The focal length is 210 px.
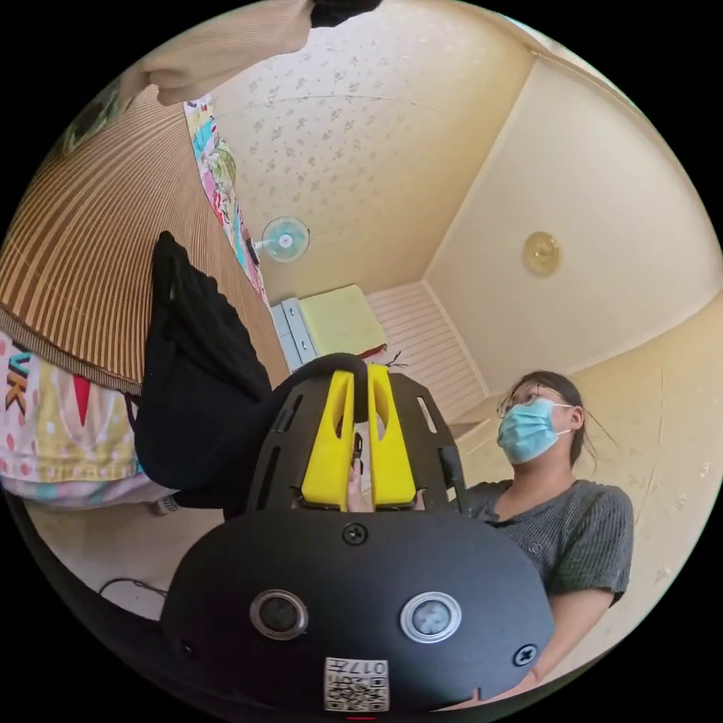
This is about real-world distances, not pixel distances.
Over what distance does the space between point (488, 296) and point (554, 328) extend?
119.7 centimetres

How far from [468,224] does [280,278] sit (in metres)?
2.903

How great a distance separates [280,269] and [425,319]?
274.7 cm

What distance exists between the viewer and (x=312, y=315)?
3084 mm

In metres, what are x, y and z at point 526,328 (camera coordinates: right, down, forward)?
(2.316, -0.569, 2.494)

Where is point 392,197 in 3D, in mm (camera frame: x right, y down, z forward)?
(321, -2028, 2034)

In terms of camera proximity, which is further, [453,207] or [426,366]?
[426,366]

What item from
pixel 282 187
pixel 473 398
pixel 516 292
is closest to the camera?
pixel 282 187

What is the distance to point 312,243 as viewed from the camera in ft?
7.375

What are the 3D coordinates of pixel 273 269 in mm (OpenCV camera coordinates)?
(-1133, -1221, 2334)

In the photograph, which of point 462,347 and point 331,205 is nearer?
point 331,205

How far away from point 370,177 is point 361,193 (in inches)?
8.56

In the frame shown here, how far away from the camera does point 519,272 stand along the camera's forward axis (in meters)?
2.263

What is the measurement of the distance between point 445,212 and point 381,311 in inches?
79.93

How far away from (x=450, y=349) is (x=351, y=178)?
10.638 ft

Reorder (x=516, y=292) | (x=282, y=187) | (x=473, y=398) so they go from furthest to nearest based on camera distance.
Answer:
1. (x=473, y=398)
2. (x=516, y=292)
3. (x=282, y=187)

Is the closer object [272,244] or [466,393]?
[272,244]

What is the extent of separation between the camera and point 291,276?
2597 millimetres

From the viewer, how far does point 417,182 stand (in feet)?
6.236

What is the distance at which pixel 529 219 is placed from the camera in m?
1.739

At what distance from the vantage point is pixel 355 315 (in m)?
3.272

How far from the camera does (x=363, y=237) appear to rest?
2.522m

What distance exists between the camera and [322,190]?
1.629 m
